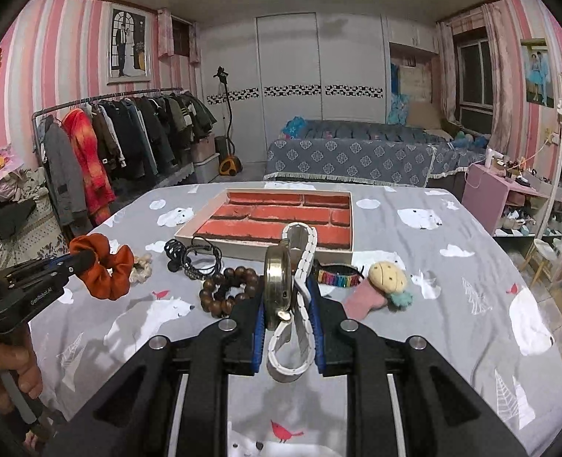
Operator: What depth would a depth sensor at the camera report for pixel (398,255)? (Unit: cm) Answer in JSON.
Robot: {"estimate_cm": 34.9}
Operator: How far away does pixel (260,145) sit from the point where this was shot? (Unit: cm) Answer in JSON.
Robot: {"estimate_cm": 352.3}
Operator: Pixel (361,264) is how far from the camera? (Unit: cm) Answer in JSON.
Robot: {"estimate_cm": 34.9}
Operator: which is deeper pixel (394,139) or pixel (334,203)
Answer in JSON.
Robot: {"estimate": "pixel (394,139)"}
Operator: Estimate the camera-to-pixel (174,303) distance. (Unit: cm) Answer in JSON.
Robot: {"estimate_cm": 30.3}
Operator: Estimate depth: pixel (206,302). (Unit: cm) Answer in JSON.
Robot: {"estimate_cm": 28.6}
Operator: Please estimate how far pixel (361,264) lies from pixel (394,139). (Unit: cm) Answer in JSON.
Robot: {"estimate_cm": 251.9}
